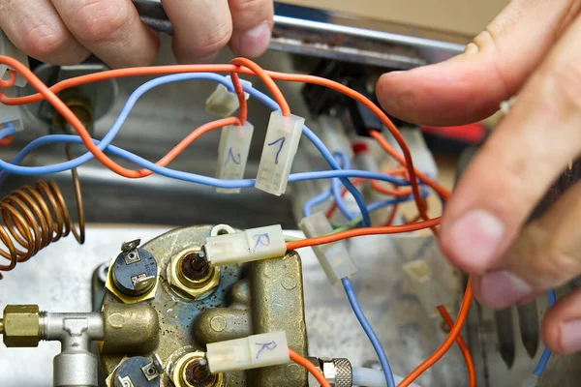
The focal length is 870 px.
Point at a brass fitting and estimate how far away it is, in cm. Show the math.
Location: (194, 277)
Opposite edges: (171, 259), (213, 288)
Size in pixels = sqrt((213 - 171)^2 + (288 - 259)^2) = 51 px
True size: about 1.6 cm
Distance = focal length * true size / size in pixels = 870 * 1.6 / 51 = 27.3 cm
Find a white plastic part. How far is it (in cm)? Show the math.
Location: (279, 152)
Opposite edges: (269, 193), (289, 116)
Size in pixels = sqrt((289 - 269)^2 + (193 - 116)^2) = 80 px
True size: about 2.5 cm
Distance = focal length * true size / size in pixels = 870 * 2.5 / 80 = 27.2 cm
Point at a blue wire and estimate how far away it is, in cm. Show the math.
Location: (545, 350)
Opposite edges: (539, 376), (553, 290)
Size in pixels = sqrt((553 - 539)^2 + (376 - 290)^2) = 87 px
True size: about 2.9 cm
Distance = focal length * true size / size in pixels = 870 * 2.9 / 87 = 29.0 cm
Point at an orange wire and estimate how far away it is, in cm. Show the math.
Location: (360, 233)
Opposite edges: (287, 245), (438, 222)
Size in pixels = sqrt((438 - 287)^2 + (245 - 222)^2) = 153 px
True size: about 4.9 cm
Distance = focal length * true size / size in pixels = 870 * 4.9 / 153 = 27.9 cm
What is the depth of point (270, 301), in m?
0.270
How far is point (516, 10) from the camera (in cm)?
27.1
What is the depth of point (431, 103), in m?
0.272
